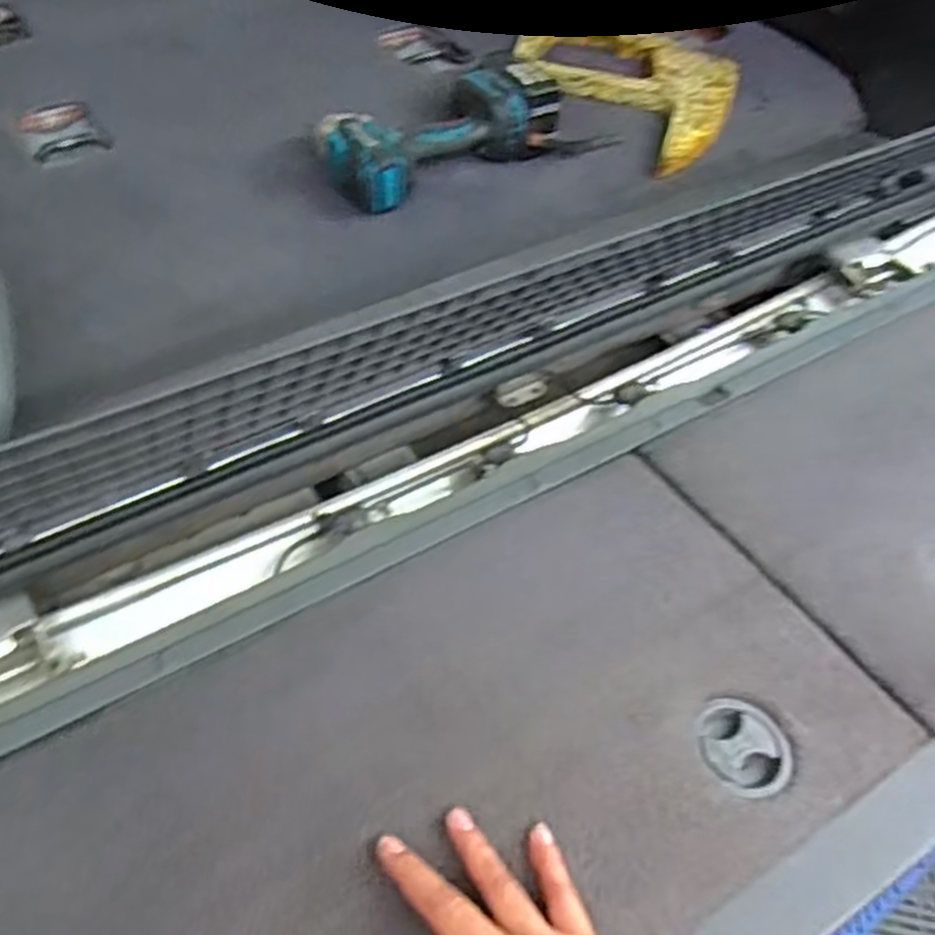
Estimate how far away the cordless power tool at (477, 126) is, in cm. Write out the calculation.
Edges: (329, 176), (561, 94)
True span parallel to the image plane ≈ 24.8 cm
Apparent span = sqrt((561 - 329)^2 + (176 - 94)^2) = 246 px
Focal length ≈ 800 px
Depth = focal length * true span / apparent span = 800 * 24.8 / 246 = 80.7 cm
